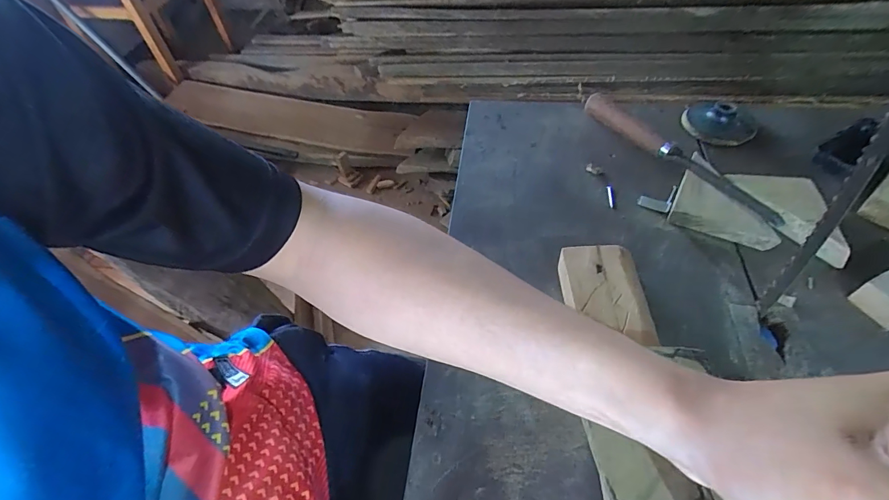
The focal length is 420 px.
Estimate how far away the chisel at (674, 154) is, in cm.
52.6
